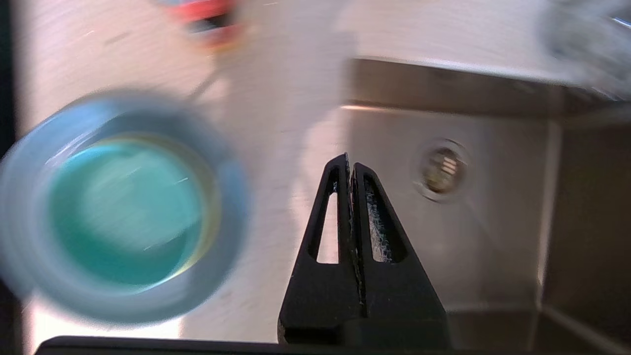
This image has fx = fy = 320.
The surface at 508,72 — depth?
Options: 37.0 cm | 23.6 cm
37.0 cm

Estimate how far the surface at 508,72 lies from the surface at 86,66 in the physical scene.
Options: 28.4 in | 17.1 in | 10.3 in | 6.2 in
17.1 in

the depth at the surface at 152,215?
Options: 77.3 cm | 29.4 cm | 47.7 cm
29.4 cm

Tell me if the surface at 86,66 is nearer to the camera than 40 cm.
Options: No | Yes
Yes

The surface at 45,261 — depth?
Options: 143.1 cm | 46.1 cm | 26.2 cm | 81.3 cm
26.2 cm

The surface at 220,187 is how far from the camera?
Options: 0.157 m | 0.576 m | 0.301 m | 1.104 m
0.301 m

